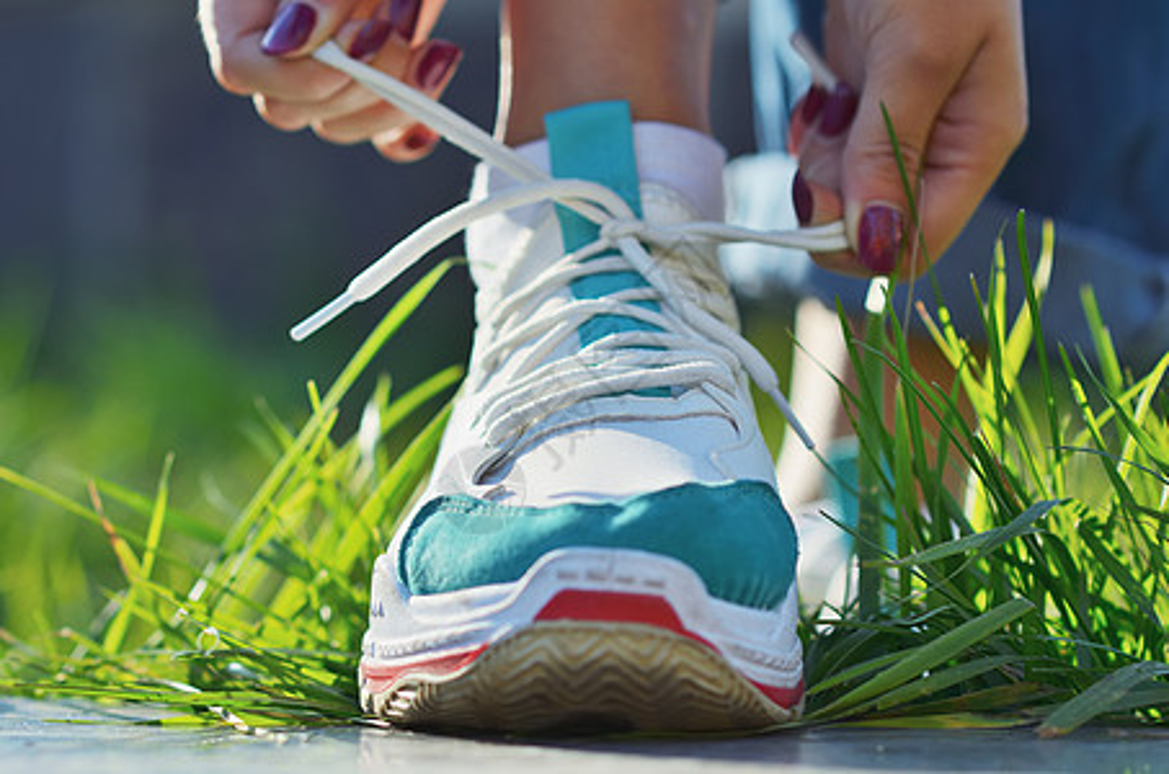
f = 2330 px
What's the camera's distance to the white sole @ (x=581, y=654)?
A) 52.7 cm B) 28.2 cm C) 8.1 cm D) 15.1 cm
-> A
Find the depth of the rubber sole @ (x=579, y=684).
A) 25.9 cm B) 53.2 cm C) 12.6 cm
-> B
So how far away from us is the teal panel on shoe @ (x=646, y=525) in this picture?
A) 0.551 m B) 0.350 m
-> A
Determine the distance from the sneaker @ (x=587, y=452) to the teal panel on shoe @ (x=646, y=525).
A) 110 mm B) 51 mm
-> B
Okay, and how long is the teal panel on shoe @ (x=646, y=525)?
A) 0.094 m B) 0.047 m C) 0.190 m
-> A
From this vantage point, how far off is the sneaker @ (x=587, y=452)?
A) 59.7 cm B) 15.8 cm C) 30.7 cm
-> A
